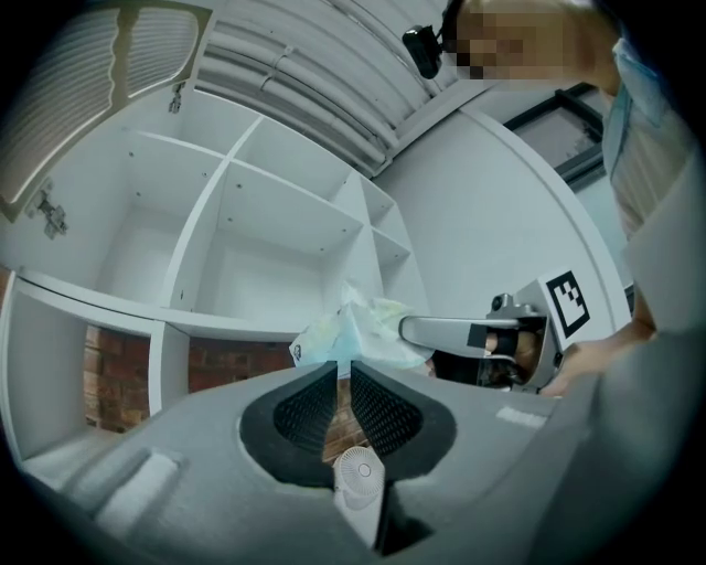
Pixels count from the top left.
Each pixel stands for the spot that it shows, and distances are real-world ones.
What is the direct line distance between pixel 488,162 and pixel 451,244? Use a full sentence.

Measured in 3D, the distance from pixel 488,162 to pixel 451,244 is 23.3 in.

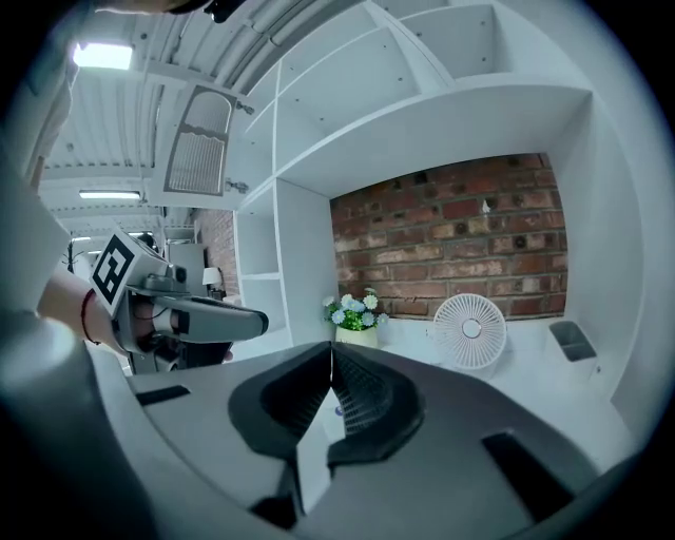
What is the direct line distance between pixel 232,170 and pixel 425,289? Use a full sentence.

Measured in 3D, the distance from pixel 232,170 to pixel 425,289 is 32.6 in.

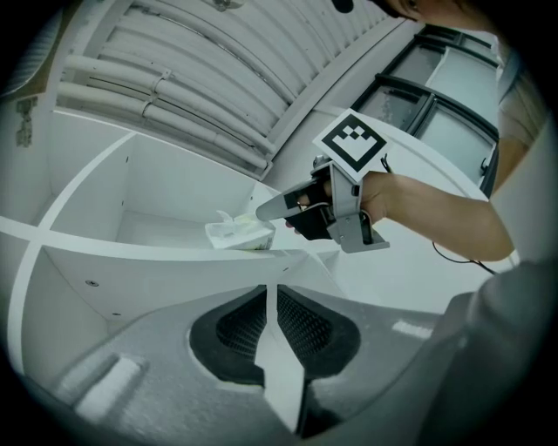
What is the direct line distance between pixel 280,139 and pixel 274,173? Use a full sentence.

Measured in 3D, the distance from pixel 280,139 to pixel 274,173 is 13.8 in.

